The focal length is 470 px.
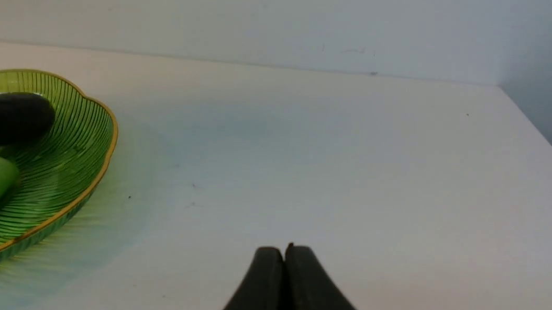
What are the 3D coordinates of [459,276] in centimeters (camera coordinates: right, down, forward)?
(12.4, 8.3, 32.6)

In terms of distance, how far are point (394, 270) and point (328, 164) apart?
0.402 feet

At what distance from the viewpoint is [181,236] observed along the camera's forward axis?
330mm

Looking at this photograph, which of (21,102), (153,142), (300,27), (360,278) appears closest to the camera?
(360,278)

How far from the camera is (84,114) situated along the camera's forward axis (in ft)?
1.308

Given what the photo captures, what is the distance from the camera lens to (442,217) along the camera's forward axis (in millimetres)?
376

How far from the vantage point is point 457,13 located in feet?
1.773

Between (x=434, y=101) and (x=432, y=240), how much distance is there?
23.4cm

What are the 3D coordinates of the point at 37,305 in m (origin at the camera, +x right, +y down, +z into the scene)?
(-0.138, 0.087, 0.273)

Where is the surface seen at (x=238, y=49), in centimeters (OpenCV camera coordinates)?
(-4.5, -12.5, 56.3)

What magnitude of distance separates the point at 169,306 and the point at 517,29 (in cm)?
49.3

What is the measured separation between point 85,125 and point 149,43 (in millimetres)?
195

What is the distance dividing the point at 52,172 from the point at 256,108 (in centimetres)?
20.5

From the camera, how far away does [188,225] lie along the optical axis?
1.112 feet

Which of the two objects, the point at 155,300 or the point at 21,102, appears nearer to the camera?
the point at 155,300

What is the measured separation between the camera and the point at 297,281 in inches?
3.74

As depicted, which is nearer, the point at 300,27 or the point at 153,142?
the point at 153,142

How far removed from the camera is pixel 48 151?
1.275ft

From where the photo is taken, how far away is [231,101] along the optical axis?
0.494 metres

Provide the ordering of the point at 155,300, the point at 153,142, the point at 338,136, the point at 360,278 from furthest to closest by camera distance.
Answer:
the point at 338,136
the point at 153,142
the point at 360,278
the point at 155,300

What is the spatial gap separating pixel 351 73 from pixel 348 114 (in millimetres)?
103

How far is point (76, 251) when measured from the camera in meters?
0.310

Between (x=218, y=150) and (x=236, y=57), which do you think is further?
(x=236, y=57)
